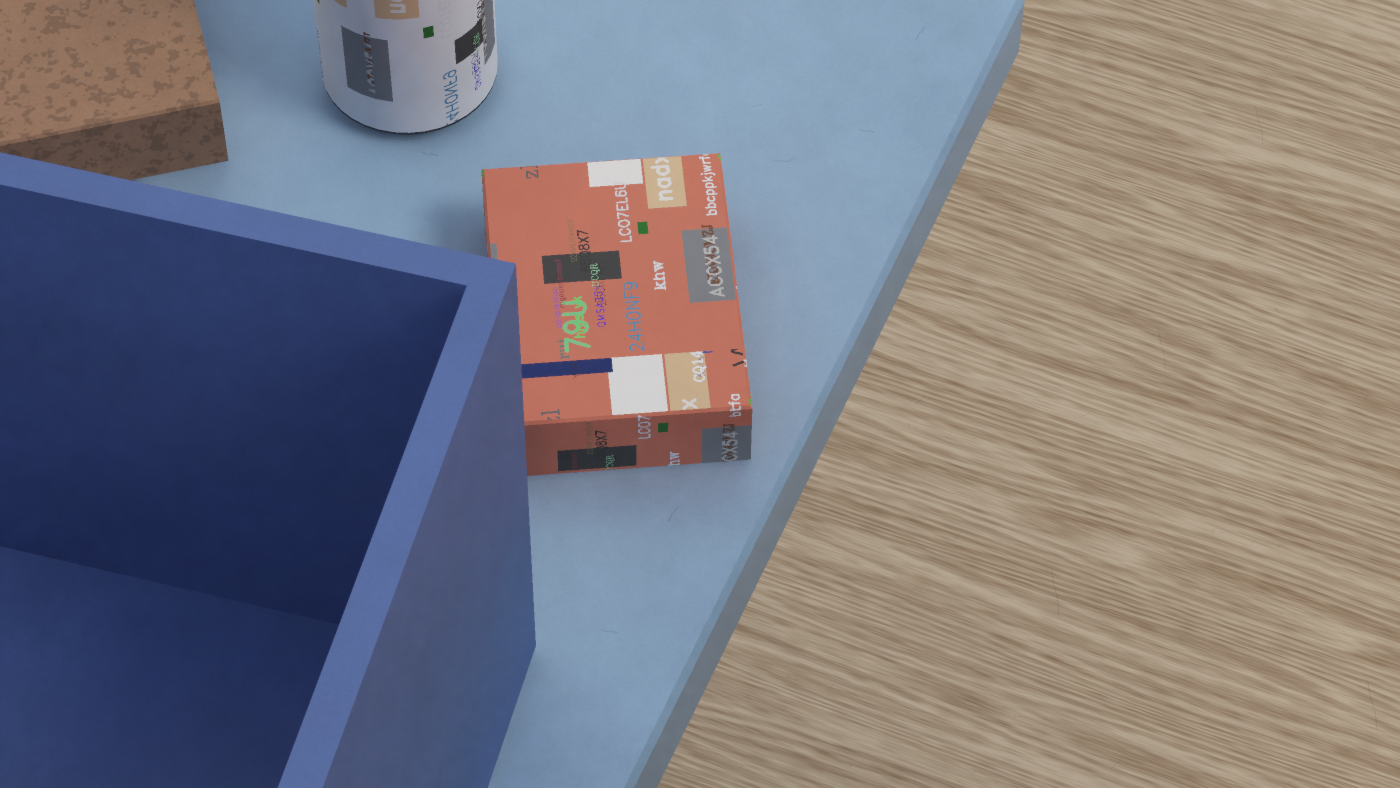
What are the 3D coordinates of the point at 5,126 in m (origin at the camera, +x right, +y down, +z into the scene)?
(-0.201, -0.078, 1.090)

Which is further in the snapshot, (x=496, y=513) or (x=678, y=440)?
(x=678, y=440)

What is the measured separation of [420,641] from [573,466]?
0.19 m

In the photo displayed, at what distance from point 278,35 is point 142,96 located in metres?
0.07

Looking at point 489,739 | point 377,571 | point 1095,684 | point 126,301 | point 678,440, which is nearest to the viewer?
point 377,571

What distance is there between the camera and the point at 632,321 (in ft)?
3.46

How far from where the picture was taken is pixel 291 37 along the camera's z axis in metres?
1.15

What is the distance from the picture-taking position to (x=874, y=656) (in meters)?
1.91

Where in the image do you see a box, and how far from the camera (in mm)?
(624, 312), 1056 mm

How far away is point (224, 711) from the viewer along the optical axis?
3.296 feet

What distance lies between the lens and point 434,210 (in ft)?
3.64

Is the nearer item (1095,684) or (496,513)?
(496,513)

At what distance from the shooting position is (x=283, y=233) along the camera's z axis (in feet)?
2.91

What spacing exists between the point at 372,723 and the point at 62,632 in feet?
0.68

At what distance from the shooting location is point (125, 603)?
3.360 ft

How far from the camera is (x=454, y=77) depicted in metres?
1.11

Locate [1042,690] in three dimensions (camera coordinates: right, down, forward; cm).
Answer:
(17.3, 14.9, 189.6)

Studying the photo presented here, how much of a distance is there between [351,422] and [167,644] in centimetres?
11.4
